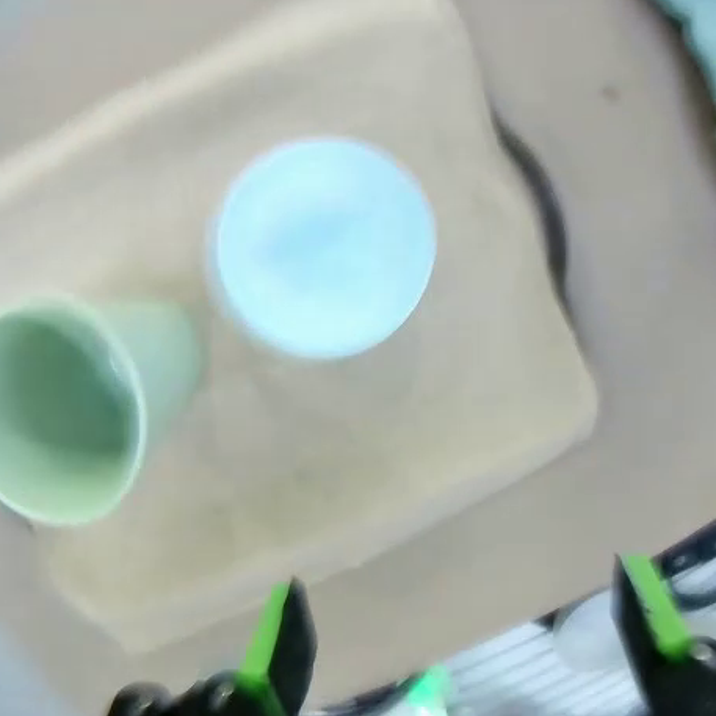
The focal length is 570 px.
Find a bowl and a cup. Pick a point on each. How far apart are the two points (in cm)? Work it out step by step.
Bowl: pixel (325, 246), depth ≈ 28.6 cm
Cup: pixel (46, 408), depth ≈ 23.2 cm
Gap in the image plane ≈ 15.4 cm
Depth gap = 28.6 − 23.2 = 5.4 cm
Straight-line distance = √(gap in the image plane² + depth gap²) = √(15.4² + 5.4²) = 16.3 cm
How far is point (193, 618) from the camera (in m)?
0.374
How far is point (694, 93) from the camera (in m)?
0.356
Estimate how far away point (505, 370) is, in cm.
35.6
